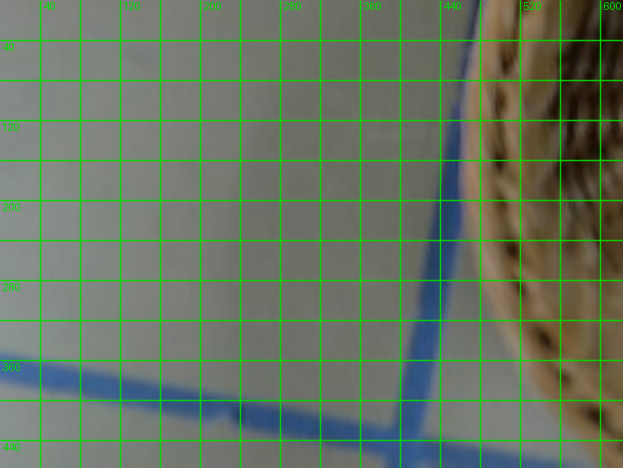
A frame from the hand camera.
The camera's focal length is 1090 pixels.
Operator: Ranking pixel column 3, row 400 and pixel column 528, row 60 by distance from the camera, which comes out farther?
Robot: Pixel column 3, row 400
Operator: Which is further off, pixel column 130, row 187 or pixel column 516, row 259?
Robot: Pixel column 130, row 187
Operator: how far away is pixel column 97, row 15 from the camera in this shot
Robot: Approx. 34.8 centimeters
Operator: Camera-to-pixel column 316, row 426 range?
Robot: Approx. 37.9 centimeters
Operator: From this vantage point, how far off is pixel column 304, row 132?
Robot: Approx. 35.7 centimeters
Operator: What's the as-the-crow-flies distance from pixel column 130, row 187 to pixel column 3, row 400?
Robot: Approx. 8.8 centimeters
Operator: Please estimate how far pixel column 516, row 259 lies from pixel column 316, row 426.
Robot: Approx. 11.4 centimeters
